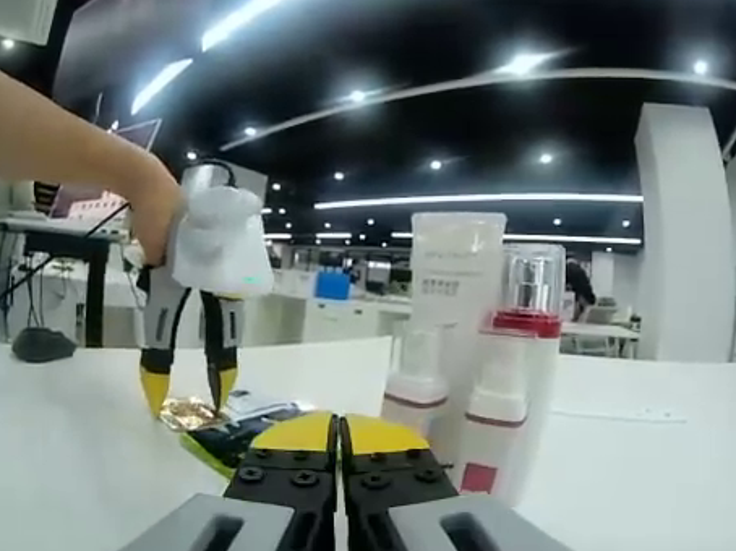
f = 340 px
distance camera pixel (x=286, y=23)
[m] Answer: 2.07 m
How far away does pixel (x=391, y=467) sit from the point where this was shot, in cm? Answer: 8 cm
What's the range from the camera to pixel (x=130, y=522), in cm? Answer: 11 cm
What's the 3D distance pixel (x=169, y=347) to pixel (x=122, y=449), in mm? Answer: 94 mm
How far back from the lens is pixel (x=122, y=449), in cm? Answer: 18 cm
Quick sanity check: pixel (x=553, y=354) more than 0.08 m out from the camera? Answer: yes
